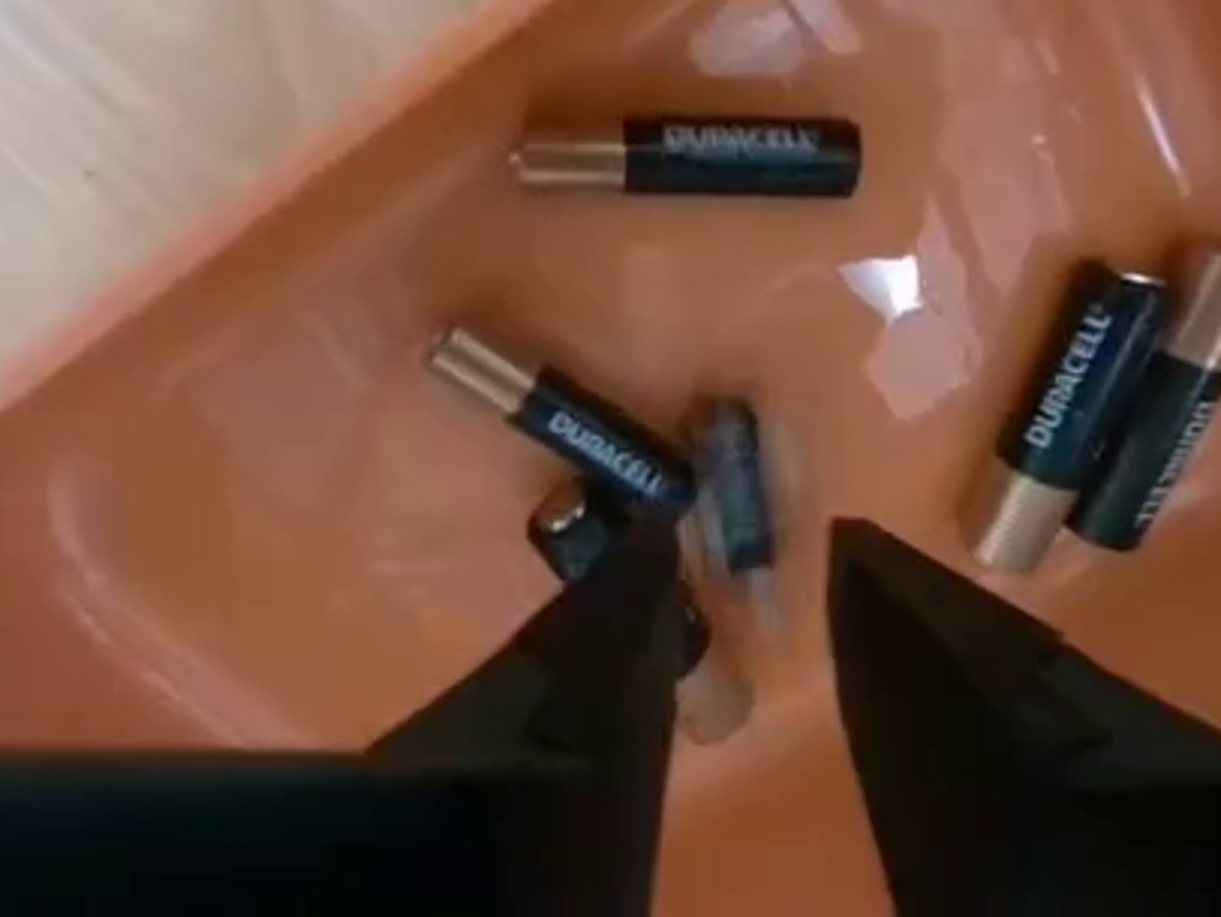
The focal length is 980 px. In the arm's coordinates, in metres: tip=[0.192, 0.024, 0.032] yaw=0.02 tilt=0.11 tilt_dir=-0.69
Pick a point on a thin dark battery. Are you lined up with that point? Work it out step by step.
Thin dark battery: pixel (732, 488)
Where the gripper would land: (721, 409)
Gap right in the picture ~ 0.002 m
Gap up in the picture ~ -0.012 m
Picture right, in the arm's axes = (cos(yaw), sin(yaw)) = (cos(0.02), sin(0.02)) = (1.000, 0.020)
Picture up, in the arm's axes = (-sin(yaw), cos(yaw)) = (-0.020, 1.000)
Move = gap right * picture right + gap up * picture up = 0.002 * (1.000, 0.020) + (-0.012) * (-0.020, 1.000) = (0.002, -0.012) m
New position = tip + move = (0.192, 0.024) + (0.002, -0.012) = (0.194, 0.012) m
Length of the move = sqrt(0.002**2 + (-0.012)**2) = 0.012 m
Lined up (within 0.02 m)? 0.012 < 0.02, so yes
